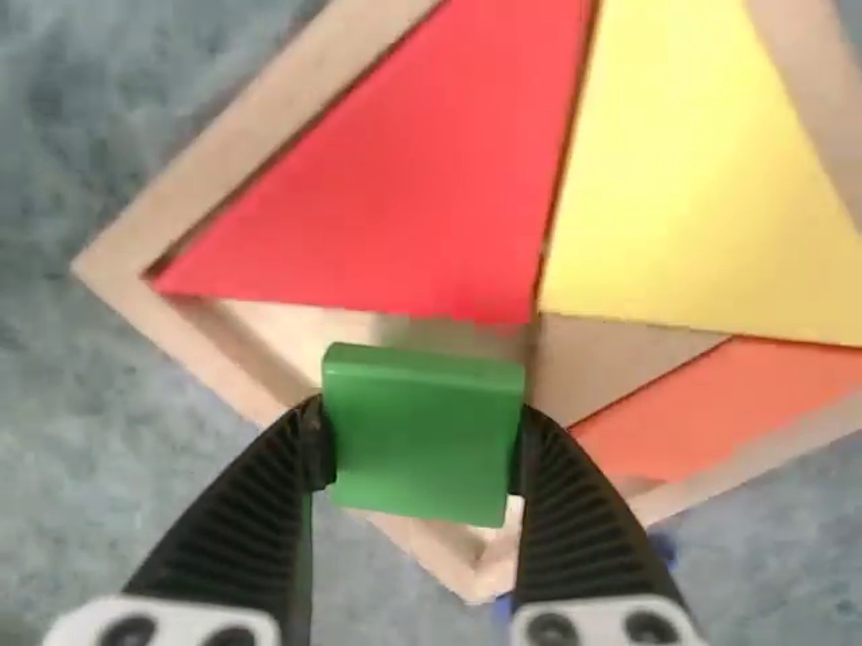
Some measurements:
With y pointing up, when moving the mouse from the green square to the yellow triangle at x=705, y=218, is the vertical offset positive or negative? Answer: positive
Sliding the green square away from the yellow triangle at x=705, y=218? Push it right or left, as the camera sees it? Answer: left
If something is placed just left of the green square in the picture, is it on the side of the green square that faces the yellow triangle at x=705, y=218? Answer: no
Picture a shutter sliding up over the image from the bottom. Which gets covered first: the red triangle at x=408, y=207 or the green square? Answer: the green square
